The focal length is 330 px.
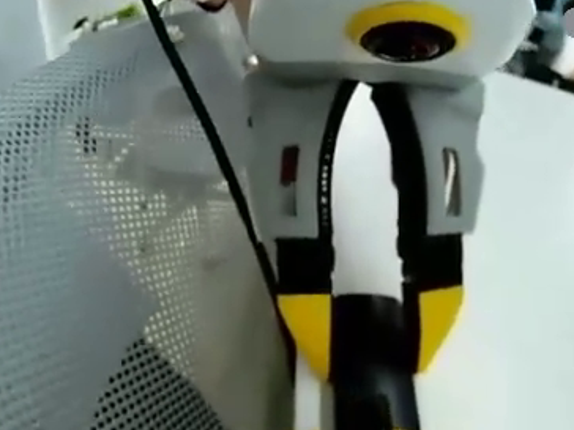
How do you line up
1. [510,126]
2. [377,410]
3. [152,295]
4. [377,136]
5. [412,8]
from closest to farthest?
1. [412,8]
2. [377,410]
3. [152,295]
4. [377,136]
5. [510,126]

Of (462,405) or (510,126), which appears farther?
(510,126)

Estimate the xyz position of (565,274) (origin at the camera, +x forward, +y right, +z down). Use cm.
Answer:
(17.5, 19.7, 3.6)

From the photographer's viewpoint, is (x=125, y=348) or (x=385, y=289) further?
(x=385, y=289)

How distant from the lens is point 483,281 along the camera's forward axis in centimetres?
17.9

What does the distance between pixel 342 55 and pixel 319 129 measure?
0.033 meters

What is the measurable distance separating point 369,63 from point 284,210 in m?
0.060

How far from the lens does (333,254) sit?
12.9cm

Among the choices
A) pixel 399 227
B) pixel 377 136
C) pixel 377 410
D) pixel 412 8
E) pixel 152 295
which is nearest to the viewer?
pixel 412 8

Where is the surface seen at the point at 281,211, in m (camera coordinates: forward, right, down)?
(0.123, -0.002, -0.001)

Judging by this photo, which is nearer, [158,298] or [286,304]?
[286,304]

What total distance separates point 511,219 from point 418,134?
17.0 centimetres

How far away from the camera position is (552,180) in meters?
0.267

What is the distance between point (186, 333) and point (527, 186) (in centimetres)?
31.0

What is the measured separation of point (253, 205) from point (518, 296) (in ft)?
0.556

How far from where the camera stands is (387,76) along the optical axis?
0.106m

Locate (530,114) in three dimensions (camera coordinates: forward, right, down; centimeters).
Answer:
(41.6, 37.6, -18.3)

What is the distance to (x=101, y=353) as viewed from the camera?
13.5cm

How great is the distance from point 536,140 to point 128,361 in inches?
18.92

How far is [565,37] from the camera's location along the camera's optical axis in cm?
155.0

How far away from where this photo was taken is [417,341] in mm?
129

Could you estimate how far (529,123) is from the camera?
382 millimetres

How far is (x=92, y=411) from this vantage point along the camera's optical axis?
118mm
